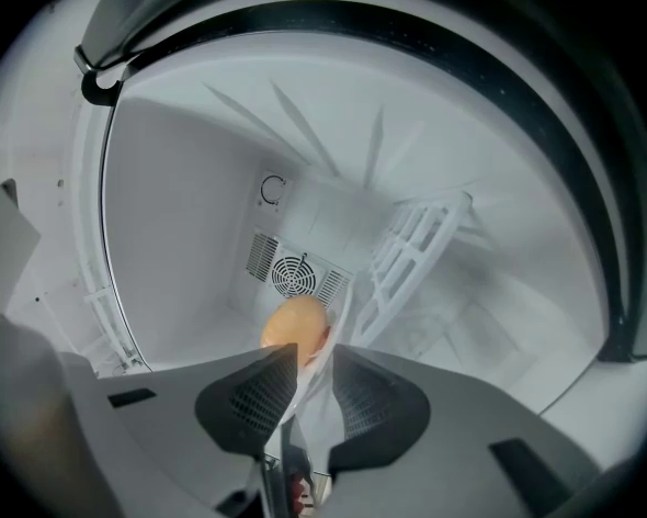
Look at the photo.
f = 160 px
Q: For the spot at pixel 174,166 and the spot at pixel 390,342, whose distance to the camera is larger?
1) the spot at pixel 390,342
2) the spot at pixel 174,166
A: 1)
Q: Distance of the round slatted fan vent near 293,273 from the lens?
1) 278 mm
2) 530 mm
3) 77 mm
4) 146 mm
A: 1)
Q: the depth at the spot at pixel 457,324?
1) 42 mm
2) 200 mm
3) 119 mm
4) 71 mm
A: 2)
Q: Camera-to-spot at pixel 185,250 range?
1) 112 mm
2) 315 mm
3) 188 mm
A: 3)
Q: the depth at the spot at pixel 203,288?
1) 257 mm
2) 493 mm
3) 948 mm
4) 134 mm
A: 1)
